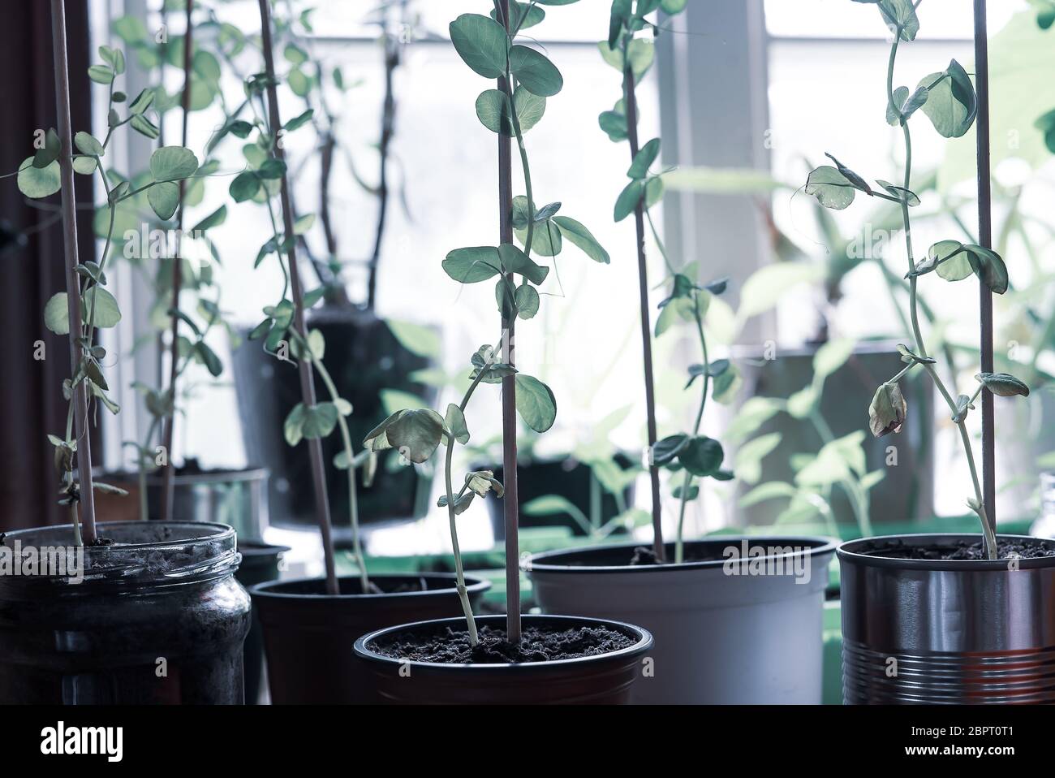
I'd like the distance from the camera to the point at <968, 634>. Use centimetres. Digits only. 46.1
From the camera, how far is the point at <35, 92> in centimetres? Digits only. 75.0
Estimate depth: the rim of pot at pixel <678, 567>. Use centimetres. Digits only. 52.9
